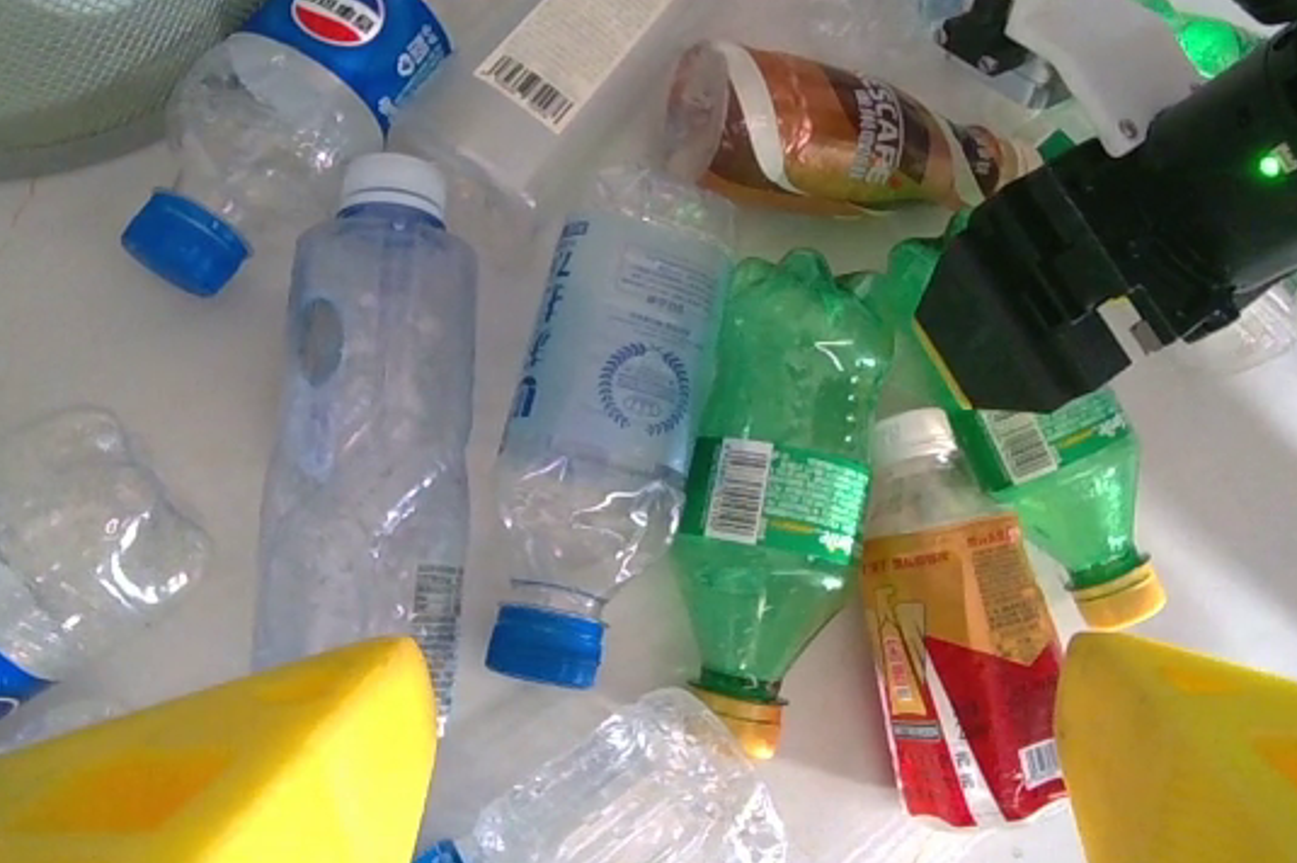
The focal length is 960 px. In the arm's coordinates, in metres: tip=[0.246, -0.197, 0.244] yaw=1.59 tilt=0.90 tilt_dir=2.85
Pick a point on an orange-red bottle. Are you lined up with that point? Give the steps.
Orange-red bottle: at (970, 658)
Where the gripper would land if lowered vertically: (480, 714)
Offset right in the picture ≈ 0.140 m
Offset up in the picture ≈ 0.015 m
Picture right, in the arm's axes = (cos(yaw), sin(yaw)) = (cos(1.59), sin(1.59)) = (-0.019, 1.000)
Picture up, in the arm's axes = (-sin(yaw), cos(yaw)) = (-1.000, -0.019)
Move = offset right × picture right + offset up × picture up = 0.140 × (-0.019, 1.000) + 0.015 × (-1.000, -0.019) = (-0.018, 0.140) m
New position = tip + move = (0.246, -0.197) + (-0.018, 0.140) = (0.228, -0.057) m
Distance to move = √((-0.018)² + 0.140²) = 0.141 m
Lined up (within 0.02 m)? 0.141 ≥ 0.02, so no
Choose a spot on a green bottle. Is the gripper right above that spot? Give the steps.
Green bottle: at (764, 456)
Where the gripper would land if lowered vertically: (480, 714)
Offset right in the picture ≈ 0.072 m
Offset up in the picture ≈ 0.073 m
Picture right, in the arm's axes = (cos(yaw), sin(yaw)) = (cos(1.59), sin(1.59)) = (-0.019, 1.000)
Picture up, in the arm's axes = (-sin(yaw), cos(yaw)) = (-1.000, -0.019)
Move = offset right × picture right + offset up × picture up = 0.072 × (-0.019, 1.000) + 0.073 × (-1.000, -0.019) = (-0.074, 0.071) m
New position = tip + move = (0.246, -0.197) + (-0.074, 0.071) = (0.172, -0.126) m
Distance to move = √((-0.074)² + 0.071²) = 0.103 m
Lined up (within 0.02 m)? 0.103 ≥ 0.02, so no
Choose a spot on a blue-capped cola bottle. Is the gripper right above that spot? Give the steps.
Blue-capped cola bottle: at (313, 66)
Where the gripper would land if lowered vertically: (480, 714)
Offset right in the picture ≈ -0.073 m
Offset up in the picture ≈ 0.180 m
Picture right, in the arm's axes = (cos(yaw), sin(yaw)) = (cos(1.59), sin(1.59)) = (-0.019, 1.000)
Picture up, in the arm's axes = (-sin(yaw), cos(yaw)) = (-1.000, -0.019)
Move = offset right × picture right + offset up × picture up = -0.073 × (-0.019, 1.000) + 0.180 × (-1.000, -0.019) = (-0.179, -0.076) m
New position = tip + move = (0.246, -0.197) + (-0.179, -0.076) = (0.067, -0.273) m
Distance to move = √((-0.179)² + (-0.076)²) = 0.194 m
Lined up (within 0.02 m)? 0.194 ≥ 0.02, so no
